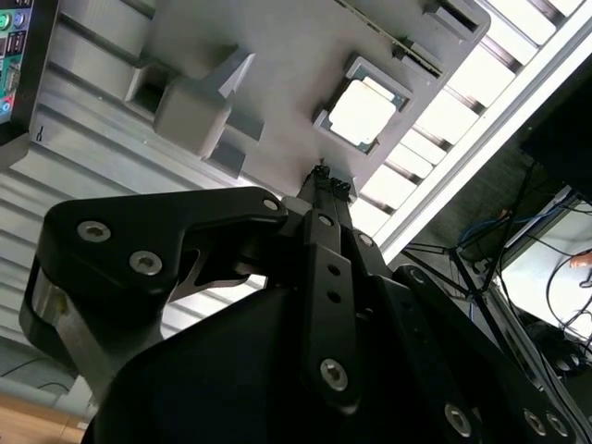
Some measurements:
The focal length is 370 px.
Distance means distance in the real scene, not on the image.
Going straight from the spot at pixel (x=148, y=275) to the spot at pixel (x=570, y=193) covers 48.3 inches.
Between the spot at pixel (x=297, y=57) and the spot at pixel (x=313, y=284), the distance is 9.7 inches.
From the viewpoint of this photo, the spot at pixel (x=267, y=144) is 12.7 inches away.
